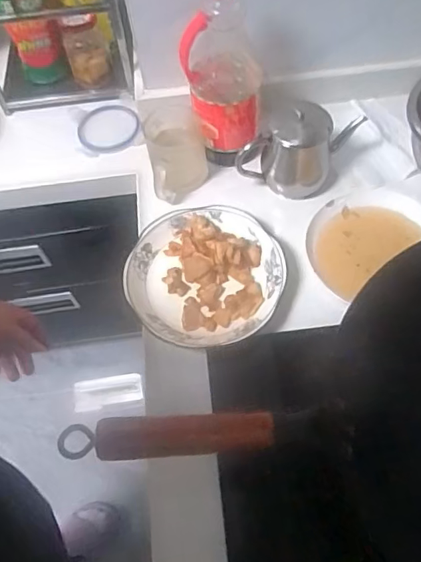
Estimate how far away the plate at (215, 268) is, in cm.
61.8
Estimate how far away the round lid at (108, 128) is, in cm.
77.3
